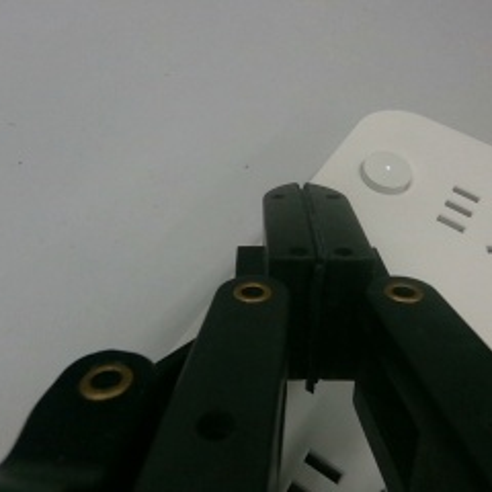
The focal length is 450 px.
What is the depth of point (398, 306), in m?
0.072
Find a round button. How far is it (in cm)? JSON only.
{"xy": [386, 173], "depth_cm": 12.5}
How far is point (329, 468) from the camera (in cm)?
8.4
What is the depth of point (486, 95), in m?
0.204
